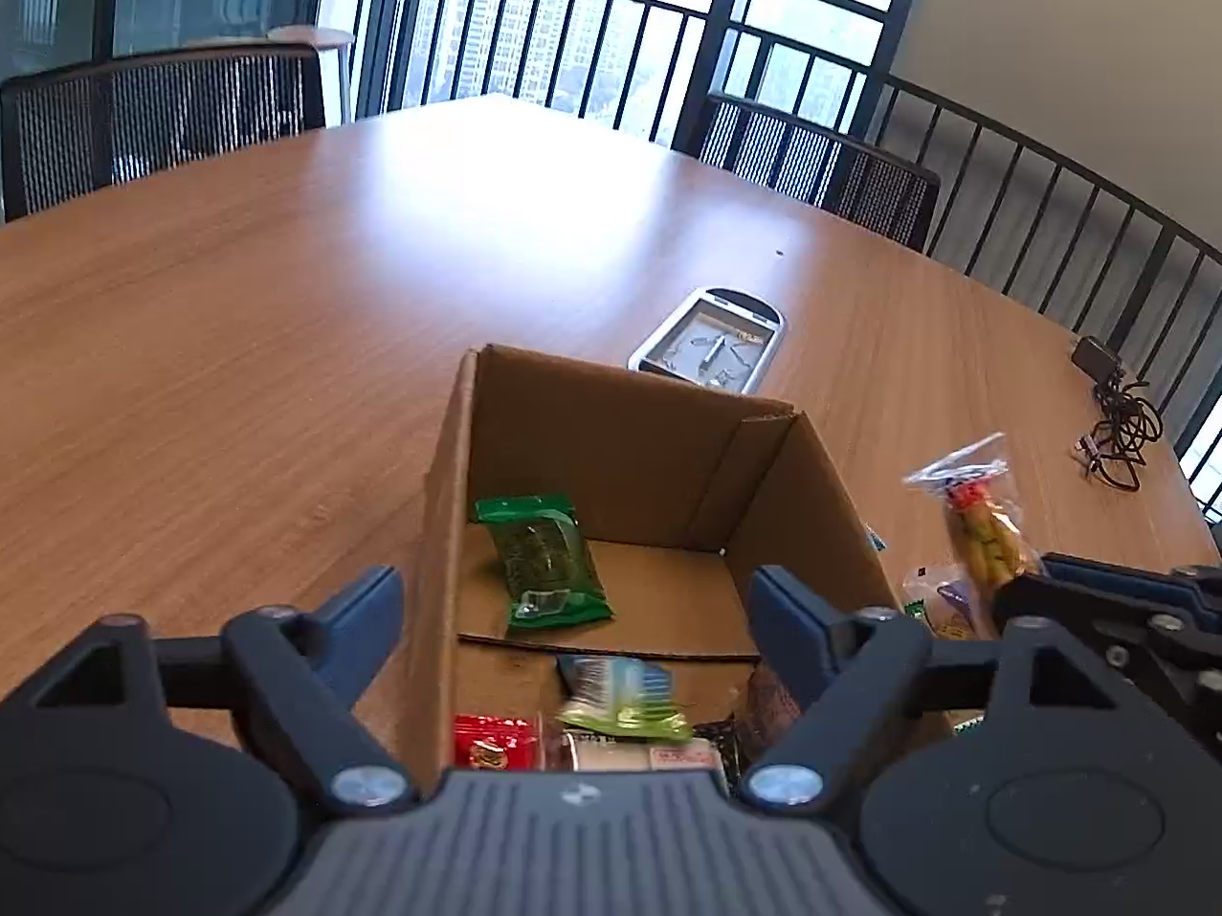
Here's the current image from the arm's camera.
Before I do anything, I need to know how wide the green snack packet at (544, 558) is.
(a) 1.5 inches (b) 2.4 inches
a
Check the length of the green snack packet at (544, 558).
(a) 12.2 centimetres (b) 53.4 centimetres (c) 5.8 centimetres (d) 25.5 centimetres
c
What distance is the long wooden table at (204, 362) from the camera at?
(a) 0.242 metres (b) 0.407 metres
b
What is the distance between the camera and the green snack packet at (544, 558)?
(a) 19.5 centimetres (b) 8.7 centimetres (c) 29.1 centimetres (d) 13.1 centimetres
c
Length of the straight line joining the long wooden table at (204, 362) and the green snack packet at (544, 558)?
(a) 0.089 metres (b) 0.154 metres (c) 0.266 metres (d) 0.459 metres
c
